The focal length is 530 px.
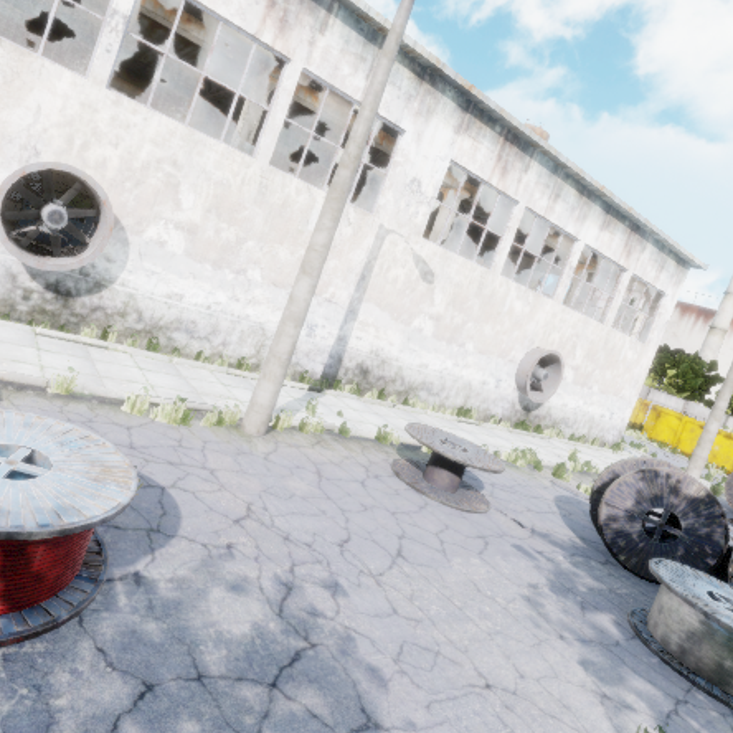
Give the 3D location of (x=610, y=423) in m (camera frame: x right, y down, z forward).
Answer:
(11.65, 2.55, 27.09)

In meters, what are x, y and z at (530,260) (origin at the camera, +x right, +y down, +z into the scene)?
(10.20, -6.85, 33.47)

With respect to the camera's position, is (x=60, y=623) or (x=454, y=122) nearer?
(x=60, y=623)

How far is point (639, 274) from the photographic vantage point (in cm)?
2454

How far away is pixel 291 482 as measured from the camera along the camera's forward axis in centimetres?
849

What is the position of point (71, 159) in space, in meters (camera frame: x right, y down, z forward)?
(-6.28, -4.41, 10.34)

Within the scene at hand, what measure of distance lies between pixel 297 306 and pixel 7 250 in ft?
19.6

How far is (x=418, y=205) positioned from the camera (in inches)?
633

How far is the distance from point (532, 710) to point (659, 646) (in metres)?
3.46

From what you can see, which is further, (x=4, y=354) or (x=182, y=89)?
(x=182, y=89)

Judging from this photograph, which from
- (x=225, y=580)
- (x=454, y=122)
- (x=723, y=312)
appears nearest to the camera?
(x=225, y=580)

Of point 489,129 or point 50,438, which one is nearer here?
point 50,438

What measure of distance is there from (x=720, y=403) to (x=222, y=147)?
21.3m

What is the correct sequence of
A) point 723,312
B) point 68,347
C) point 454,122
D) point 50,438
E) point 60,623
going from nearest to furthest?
point 60,623
point 50,438
point 68,347
point 454,122
point 723,312

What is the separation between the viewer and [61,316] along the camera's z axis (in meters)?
11.3

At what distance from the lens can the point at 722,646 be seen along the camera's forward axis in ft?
24.7

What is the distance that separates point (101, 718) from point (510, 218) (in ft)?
60.2

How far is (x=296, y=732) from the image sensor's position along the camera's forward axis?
13.8 feet

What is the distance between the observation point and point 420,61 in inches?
565

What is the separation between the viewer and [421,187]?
1592 cm

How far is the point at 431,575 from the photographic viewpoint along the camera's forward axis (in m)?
7.44

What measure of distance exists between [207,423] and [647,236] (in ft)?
72.8

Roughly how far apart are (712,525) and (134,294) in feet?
41.3
